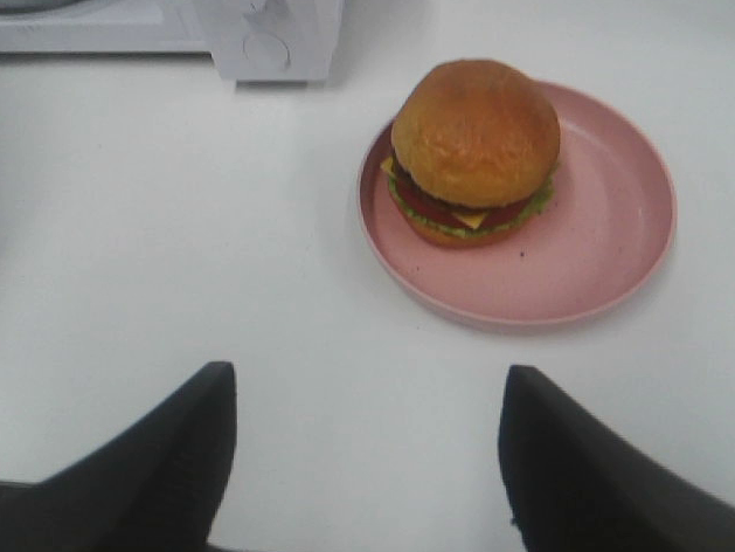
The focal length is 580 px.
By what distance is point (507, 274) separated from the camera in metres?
0.376

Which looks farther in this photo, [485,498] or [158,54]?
[158,54]

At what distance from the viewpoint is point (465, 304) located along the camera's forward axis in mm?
365

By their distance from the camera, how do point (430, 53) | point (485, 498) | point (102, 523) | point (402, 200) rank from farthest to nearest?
point (430, 53) → point (402, 200) → point (485, 498) → point (102, 523)

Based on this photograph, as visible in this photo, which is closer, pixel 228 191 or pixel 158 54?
pixel 228 191

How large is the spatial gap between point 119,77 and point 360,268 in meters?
0.294

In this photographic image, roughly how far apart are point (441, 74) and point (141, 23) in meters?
0.233

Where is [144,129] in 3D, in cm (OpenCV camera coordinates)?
(-18.1, -11.9, 47.3)

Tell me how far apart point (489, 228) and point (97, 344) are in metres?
0.260

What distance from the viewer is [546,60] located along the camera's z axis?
0.470 metres

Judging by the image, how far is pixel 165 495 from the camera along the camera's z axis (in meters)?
0.080

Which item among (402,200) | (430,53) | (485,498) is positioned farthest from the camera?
(430,53)

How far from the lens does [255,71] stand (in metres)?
0.463

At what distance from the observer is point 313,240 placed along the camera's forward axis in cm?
40.4

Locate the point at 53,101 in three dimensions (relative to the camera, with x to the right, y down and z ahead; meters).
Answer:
(-0.269, -0.150, 0.502)

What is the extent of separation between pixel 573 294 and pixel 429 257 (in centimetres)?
9.2

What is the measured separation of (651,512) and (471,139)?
0.273 metres

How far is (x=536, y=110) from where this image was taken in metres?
0.331

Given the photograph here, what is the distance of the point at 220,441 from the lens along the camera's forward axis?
103 mm

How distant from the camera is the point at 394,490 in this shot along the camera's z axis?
32.2 cm

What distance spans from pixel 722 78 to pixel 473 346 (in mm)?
294

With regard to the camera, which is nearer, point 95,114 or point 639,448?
point 639,448

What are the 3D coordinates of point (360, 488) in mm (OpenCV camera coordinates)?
(-4, 115, 324)
